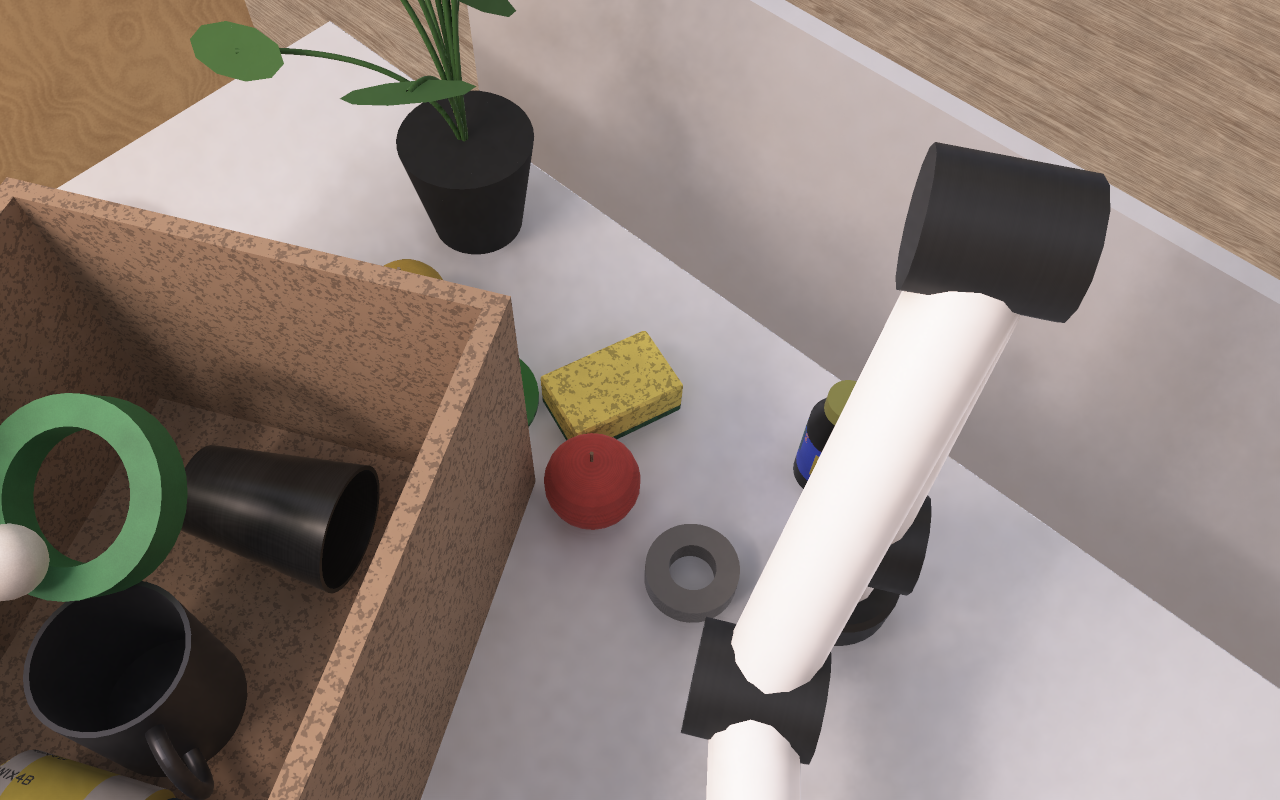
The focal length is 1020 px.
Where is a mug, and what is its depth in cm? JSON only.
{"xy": [126, 673], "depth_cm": 64.4}
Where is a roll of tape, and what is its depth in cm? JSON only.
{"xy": [146, 477], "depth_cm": 54.2}
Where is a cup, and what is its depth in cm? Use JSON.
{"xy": [284, 511], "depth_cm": 62.3}
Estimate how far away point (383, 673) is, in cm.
48.0
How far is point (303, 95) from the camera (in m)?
0.925
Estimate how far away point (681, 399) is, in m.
0.754
